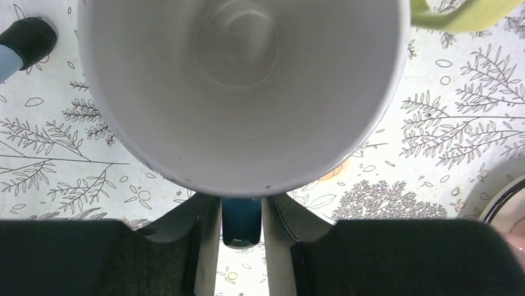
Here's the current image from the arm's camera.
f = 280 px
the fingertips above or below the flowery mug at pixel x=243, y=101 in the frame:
below
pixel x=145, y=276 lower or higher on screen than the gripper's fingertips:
lower
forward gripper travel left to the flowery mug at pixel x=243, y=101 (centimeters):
3
